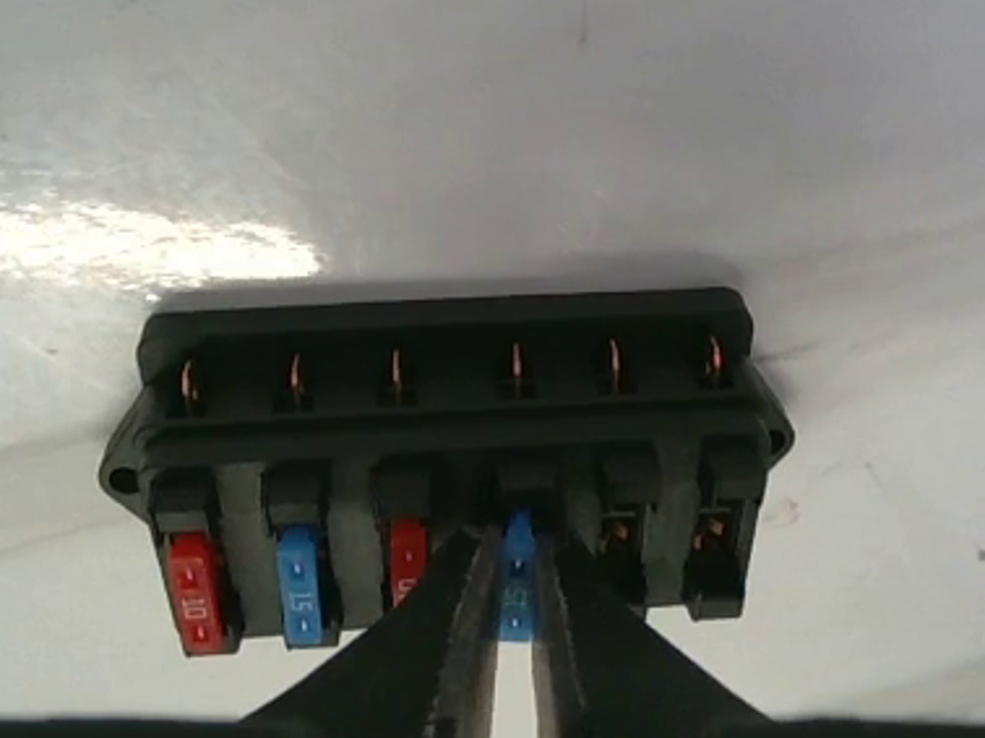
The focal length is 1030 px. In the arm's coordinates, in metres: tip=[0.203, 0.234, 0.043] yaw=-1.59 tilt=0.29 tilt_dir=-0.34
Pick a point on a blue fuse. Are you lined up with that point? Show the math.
Blue fuse: pixel (517, 608)
Going straight down, the gripper lands at: (494, 550)
Error right in the picture ≈ 0.002 m
Error up in the picture ≈ -0.007 m
Picture right, in the arm's axes = (cos(yaw), sin(yaw)) = (cos(-1.59), sin(-1.59)) = (-0.019, -1.000)
Picture up, in the arm's axes = (-sin(yaw), cos(yaw)) = (1.000, -0.019)
Move = error right · picture right + error up · picture up = 0.002 · (-0.019, -1.000) + (-0.007) · (1.000, -0.019) = (-0.007, -0.002) m
Goal = tip + move = (0.203, 0.234) + (-0.007, -0.002) = (0.196, 0.232) m
Distance to move = √((-0.007)² + (-0.002)²) = 0.007 m
Lined up (within 0.02 m)? 0.007 < 0.02, so yes
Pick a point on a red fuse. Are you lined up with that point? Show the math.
Red fuse: pixel (194, 561)
Going straight down, the gripper lands at: (494, 550)
Error right in the picture ≈ -0.043 m
Error up in the picture ≈ 0.001 m
Picture right, in the arm's axes = (cos(yaw), sin(yaw)) = (cos(-1.59), sin(-1.59)) = (-0.019, -1.000)
Picture up, in the arm's axes = (-sin(yaw), cos(yaw)) = (1.000, -0.019)
Move = error right · picture right + error up · picture up = -0.043 · (-0.019, -1.000) + 0.001 · (1.000, -0.019) = (0.002, 0.043) m
Goal = tip + move = (0.203, 0.234) + (0.002, 0.043) = (0.205, 0.277) m
Distance to move = √(0.002² + 0.043²) = 0.043 m
Lined up (within 0.02 m)? 0.043 ≥ 0.02, so no
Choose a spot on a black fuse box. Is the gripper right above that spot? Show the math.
Black fuse box: pixel (303, 447)
Going straight down, the gripper lands at: (494, 550)
Error right in the picture ≈ -0.026 m
Error up in the picture ≈ 0.014 m
Picture right, in the arm's axes = (cos(yaw), sin(yaw)) = (cos(-1.59), sin(-1.59)) = (-0.019, -1.000)
Picture up, in the arm's axes = (-sin(yaw), cos(yaw)) = (1.000, -0.019)
Move = error right · picture right + error up · picture up = -0.026 · (-0.019, -1.000) + 0.014 · (1.000, -0.019) = (0.014, 0.026) m
Goal = tip + move = (0.203, 0.234) + (0.014, 0.026) = (0.217, 0.260) m
Distance to move = √(0.014² + 0.026²) = 0.030 m
Lined up (within 0.02 m)? 0.030 ≥ 0.02, so no
